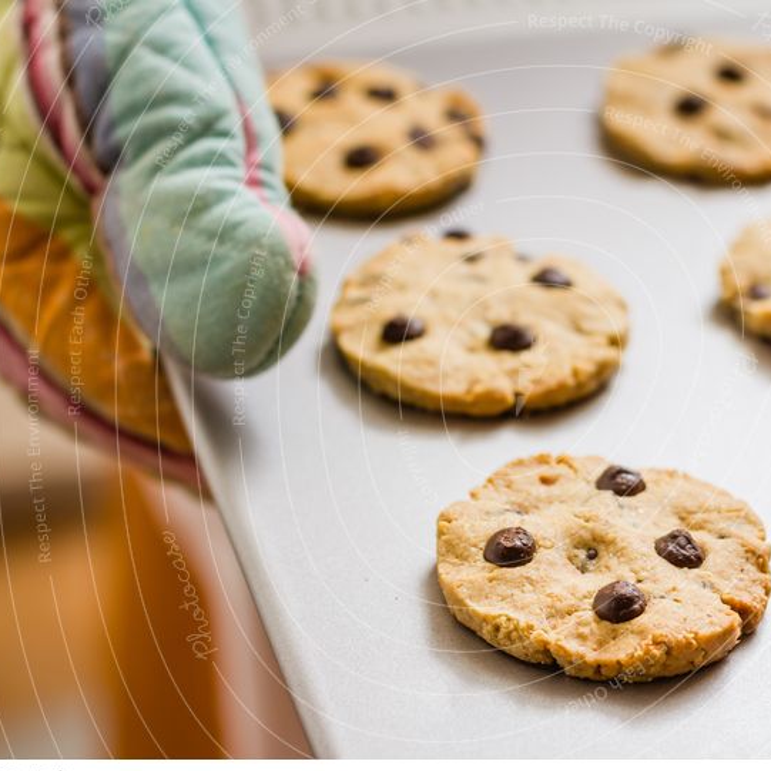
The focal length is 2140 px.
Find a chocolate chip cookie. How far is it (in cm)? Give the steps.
Location: (604, 566)
Edges: (439, 549), (770, 586)
Span in the image = √((770 - 439)² + (586 - 549)²) = 333 px
Physical span ≈ 7.4 cm
Distance from the camera = focal length · physical span / span in the image = 2140 · 7.4 / 333 = 47.6 cm
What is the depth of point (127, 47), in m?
0.52
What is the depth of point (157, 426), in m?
0.57
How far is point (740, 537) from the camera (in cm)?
48.5
